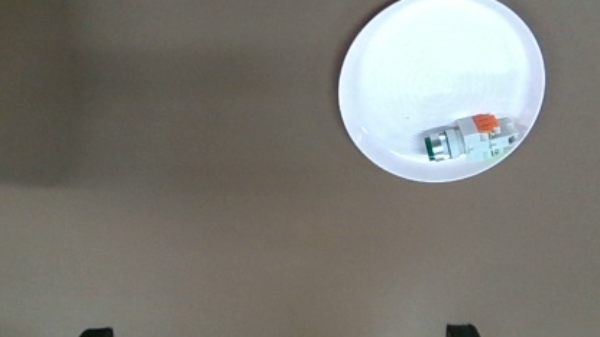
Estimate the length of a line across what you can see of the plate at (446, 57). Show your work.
Physical span: about 18.7 cm
Opposite edges: (339, 86), (544, 86)
Span in the image = 544 - 339 = 205 px
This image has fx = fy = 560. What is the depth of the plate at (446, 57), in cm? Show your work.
Distance from the camera = focal length * physical span / span in the image = 560 * 18.7 / 205 = 51.1 cm
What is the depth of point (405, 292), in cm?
62.3
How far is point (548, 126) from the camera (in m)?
0.534
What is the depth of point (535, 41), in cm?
48.9
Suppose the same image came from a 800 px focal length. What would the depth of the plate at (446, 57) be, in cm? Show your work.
Distance from the camera = focal length * physical span / span in the image = 800 * 18.7 / 205 = 73.0 cm
